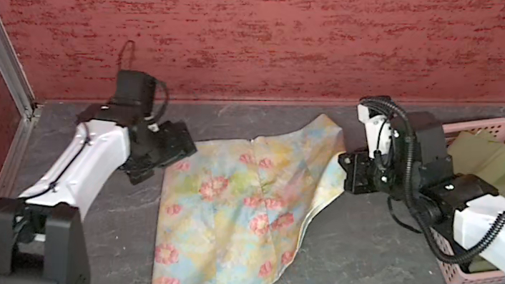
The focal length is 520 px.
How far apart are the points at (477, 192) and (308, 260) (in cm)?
42.4
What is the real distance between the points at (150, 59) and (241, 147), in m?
0.286
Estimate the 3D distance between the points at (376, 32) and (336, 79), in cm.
15.2
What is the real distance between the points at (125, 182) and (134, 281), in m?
0.229
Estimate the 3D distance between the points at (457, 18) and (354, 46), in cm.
21.8
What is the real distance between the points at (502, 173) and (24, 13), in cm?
99.5
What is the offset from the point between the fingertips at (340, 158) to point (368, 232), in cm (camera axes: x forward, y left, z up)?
13.6, -7.8, -14.7
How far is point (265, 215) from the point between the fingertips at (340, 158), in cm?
22.1
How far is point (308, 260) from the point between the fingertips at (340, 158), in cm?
22.3
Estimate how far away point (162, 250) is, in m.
0.976
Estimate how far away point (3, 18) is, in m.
1.094
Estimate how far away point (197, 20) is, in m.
1.088
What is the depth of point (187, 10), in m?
1.068
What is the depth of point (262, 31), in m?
1.109
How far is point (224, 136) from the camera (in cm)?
117.7
